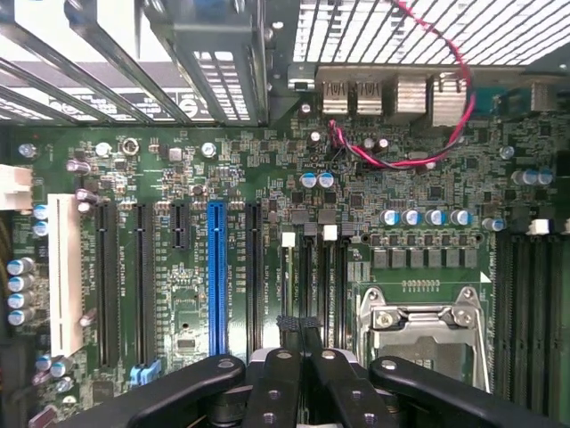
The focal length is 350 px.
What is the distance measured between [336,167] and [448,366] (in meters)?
0.13

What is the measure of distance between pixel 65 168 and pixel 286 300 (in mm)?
144

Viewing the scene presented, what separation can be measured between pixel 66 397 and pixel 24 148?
142 mm

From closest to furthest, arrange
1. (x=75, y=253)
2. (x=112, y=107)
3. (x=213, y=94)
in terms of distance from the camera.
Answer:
(x=213, y=94)
(x=112, y=107)
(x=75, y=253)

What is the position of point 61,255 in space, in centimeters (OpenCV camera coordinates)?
(-11.6, 2.0, 18.2)

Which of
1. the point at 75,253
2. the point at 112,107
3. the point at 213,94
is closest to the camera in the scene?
the point at 213,94

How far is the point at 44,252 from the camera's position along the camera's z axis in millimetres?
192

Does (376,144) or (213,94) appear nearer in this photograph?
(213,94)

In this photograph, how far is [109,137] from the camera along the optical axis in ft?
0.64

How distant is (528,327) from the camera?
20.4 cm

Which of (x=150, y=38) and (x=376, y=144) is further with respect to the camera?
(x=376, y=144)

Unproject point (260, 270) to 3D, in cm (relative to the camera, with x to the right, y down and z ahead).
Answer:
(-1.3, 2.9, 19.4)

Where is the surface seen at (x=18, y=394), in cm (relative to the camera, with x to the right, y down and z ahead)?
(-13.8, 9.2, 18.0)

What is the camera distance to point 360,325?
195 mm

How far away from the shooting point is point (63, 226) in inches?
7.18

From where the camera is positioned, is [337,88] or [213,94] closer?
[213,94]

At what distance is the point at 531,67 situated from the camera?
0.17m

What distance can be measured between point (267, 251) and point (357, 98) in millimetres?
96

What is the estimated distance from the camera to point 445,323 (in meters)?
0.20

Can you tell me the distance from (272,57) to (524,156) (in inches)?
6.22

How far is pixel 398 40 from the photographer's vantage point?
0.454 feet

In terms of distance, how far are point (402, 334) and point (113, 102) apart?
0.617 ft

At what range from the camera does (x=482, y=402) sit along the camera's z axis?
0.08 metres
